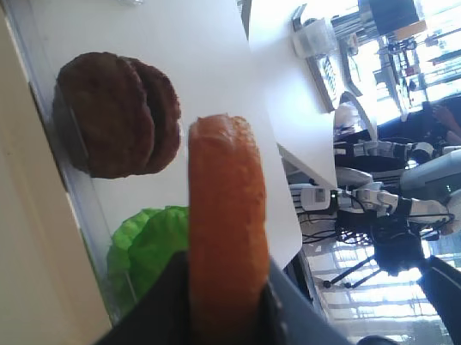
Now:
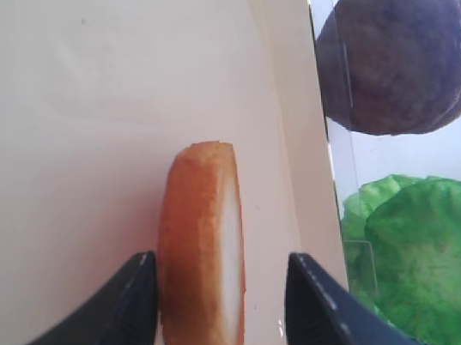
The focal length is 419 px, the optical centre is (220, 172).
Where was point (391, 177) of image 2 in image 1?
[143, 211]
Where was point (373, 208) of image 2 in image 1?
[133, 239]
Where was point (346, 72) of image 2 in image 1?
[77, 130]
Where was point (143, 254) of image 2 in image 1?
on the gripper
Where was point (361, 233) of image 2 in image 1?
[128, 262]
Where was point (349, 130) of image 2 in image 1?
[90, 177]
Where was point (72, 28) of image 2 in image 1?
out of view
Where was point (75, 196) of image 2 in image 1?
out of view
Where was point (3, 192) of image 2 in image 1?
out of view
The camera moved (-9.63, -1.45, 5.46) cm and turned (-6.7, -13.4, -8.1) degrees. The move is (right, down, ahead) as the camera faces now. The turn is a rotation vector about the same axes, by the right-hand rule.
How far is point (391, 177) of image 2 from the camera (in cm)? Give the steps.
Match in image 1: (143, 211)
Lens distortion: small
Corrected for the turn = (143, 211) rotated by (6.7, 13.4, 8.1) degrees = (241, 157)
Disparity in x = 241 - 391 = -150 px
Pixels from centre = 241 - 220 = 21 px
Depth = (focal length × move right - pixels from centre × move ahead) / disparity = (419 × (-9.63) - 21 × 5.46) / (-150) = (-4034.97 - 114.66) / (-150) = -4149.63 / (-150) = 27.7 cm
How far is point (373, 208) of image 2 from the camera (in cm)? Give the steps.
Match in image 1: (133, 239)
Lens distortion: small
Corrected for the turn = (133, 239) rotated by (6.7, 13.4, 8.1) degrees = (228, 183)
Disparity in x = 228 - 373 = -145 px
Pixels from centre = 228 - 220 = 8 px
Depth = (focal length × move right - pixels from centre × move ahead) / disparity = (419 × (-9.63) - 8 × 5.46) / (-145) = (-4034.97 - 43.68) / (-145) = -4078.65 / (-145) = 28.1 cm
